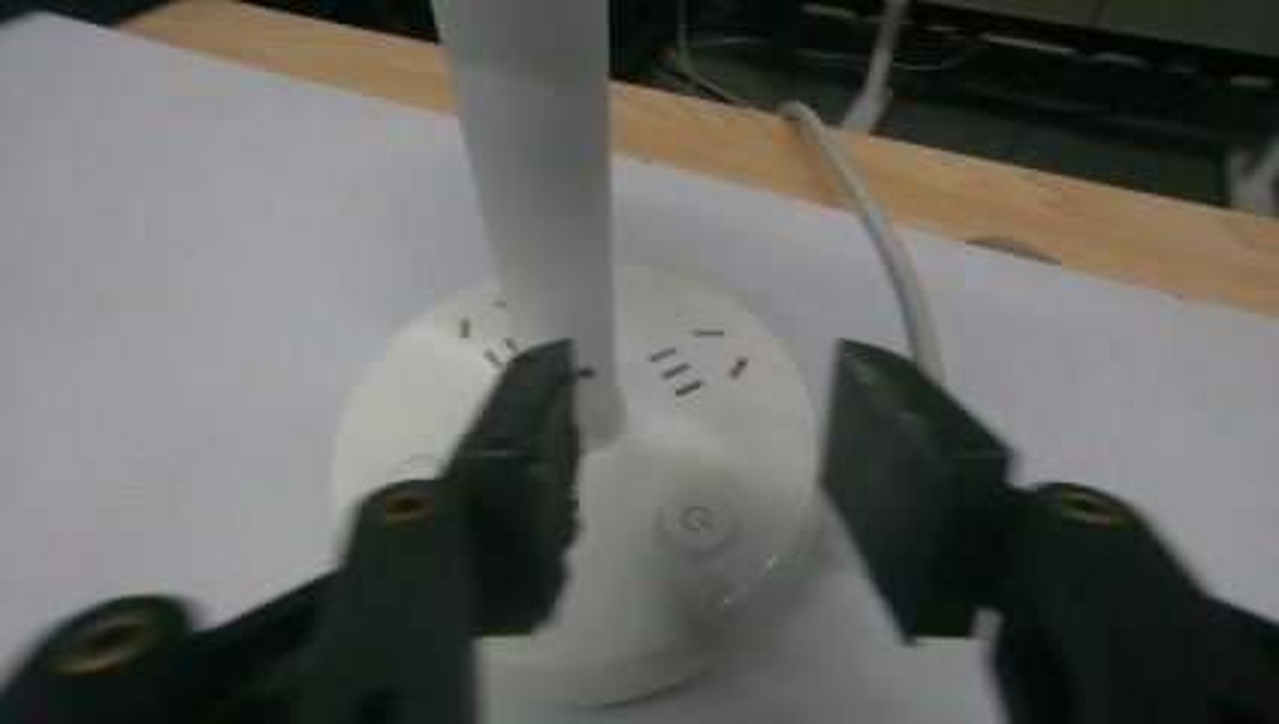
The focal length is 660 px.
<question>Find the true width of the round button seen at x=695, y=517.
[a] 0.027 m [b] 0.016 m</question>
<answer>b</answer>
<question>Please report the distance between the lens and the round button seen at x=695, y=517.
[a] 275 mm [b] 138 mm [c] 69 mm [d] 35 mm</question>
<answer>b</answer>
